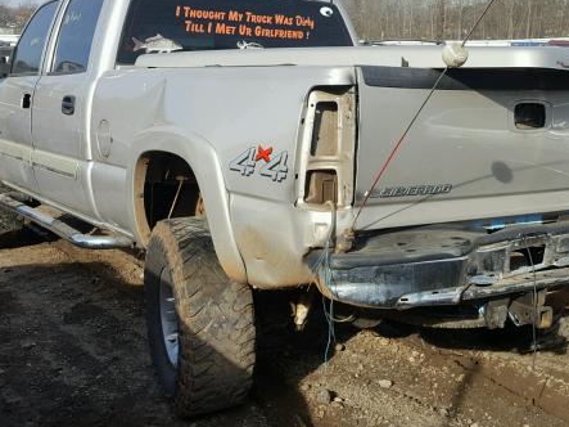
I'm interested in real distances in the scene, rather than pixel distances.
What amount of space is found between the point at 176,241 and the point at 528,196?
1660 millimetres

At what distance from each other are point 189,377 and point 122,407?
1.89ft

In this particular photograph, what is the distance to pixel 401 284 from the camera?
2.82 m

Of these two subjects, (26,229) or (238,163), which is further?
(26,229)

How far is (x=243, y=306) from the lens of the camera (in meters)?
3.47

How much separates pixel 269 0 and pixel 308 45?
0.41 m

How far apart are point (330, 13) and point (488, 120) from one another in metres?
2.48

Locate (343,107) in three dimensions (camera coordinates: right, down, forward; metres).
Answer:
(0.23, -0.41, 2.82)

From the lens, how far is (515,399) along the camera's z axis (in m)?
3.77

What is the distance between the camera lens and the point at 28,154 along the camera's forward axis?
550cm

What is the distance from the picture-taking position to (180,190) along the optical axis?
439 cm

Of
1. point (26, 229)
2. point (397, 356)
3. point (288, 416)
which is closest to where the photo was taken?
point (288, 416)

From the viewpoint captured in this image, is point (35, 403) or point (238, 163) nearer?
point (238, 163)

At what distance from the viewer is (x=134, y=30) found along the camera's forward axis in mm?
4534

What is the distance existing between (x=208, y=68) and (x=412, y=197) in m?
1.18

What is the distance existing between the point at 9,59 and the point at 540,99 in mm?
4707

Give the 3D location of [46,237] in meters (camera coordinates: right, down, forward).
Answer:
(-2.21, 0.22, 7.00)

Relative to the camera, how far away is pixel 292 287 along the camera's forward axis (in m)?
3.14

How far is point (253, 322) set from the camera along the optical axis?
3.49 metres

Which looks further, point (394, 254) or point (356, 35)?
point (356, 35)

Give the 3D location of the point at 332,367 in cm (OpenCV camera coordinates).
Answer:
(27, 86, 419)

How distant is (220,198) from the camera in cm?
318

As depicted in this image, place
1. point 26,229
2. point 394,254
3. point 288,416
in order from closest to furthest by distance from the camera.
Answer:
point 394,254, point 288,416, point 26,229
